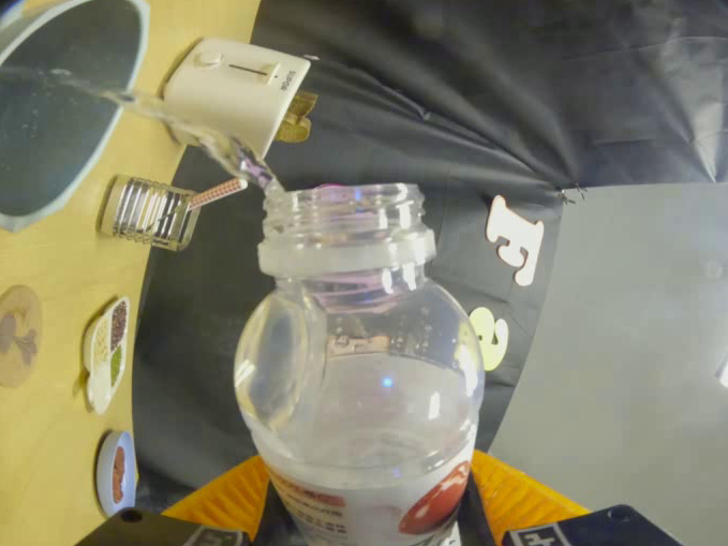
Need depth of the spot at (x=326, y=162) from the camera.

approx. 33.8in

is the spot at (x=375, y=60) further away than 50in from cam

no

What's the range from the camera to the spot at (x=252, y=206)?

approx. 30.5in

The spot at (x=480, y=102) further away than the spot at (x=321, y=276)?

yes

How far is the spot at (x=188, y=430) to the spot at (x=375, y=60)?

approx. 43.9in

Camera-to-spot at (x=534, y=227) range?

approx. 51.1in

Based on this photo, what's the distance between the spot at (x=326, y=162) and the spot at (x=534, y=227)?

approx. 35.5in

